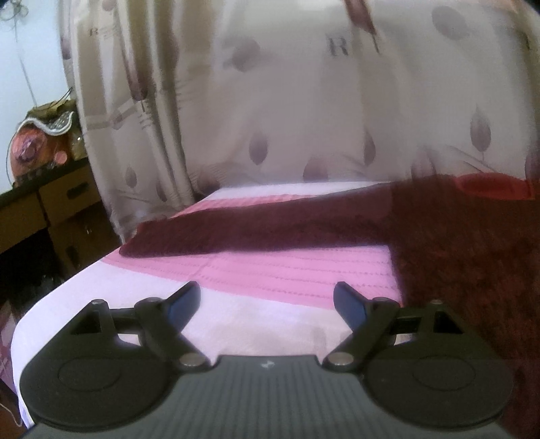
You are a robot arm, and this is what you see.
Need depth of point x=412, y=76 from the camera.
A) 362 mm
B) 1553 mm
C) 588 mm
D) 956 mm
A
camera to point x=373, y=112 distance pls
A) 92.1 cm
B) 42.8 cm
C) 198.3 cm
B
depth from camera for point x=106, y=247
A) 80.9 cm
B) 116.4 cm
A
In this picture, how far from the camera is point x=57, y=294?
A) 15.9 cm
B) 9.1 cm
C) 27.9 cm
C
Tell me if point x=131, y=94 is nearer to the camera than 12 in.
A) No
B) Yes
A
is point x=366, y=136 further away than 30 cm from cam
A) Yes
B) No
A
